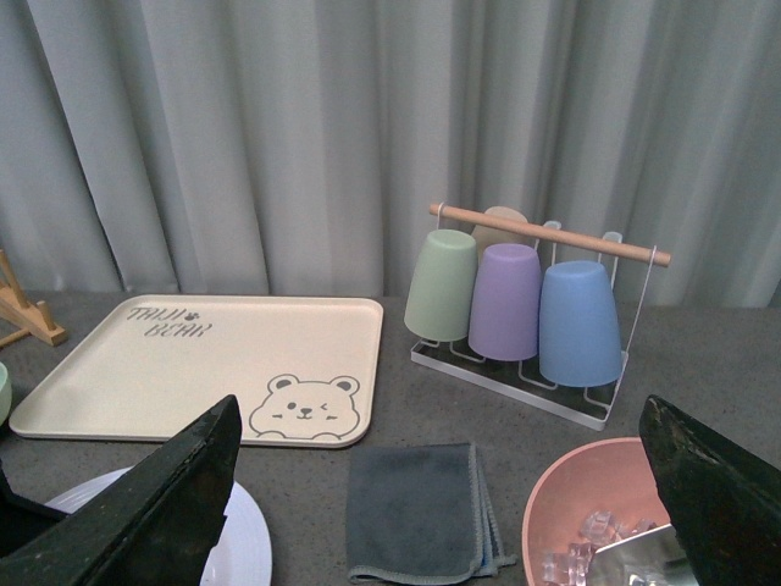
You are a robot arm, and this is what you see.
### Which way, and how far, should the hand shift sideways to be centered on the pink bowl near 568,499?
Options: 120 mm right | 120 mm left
120 mm right

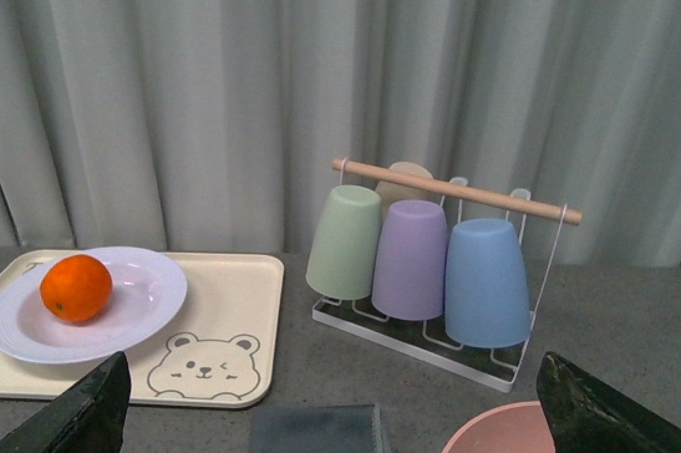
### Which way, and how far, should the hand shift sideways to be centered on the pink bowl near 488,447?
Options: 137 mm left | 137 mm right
137 mm right

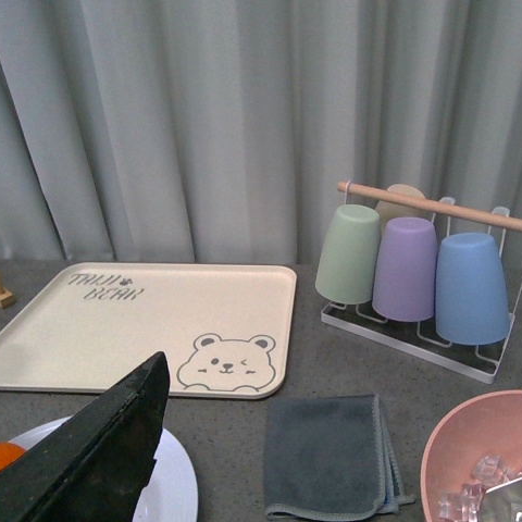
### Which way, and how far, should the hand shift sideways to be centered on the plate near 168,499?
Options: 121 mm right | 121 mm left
121 mm left

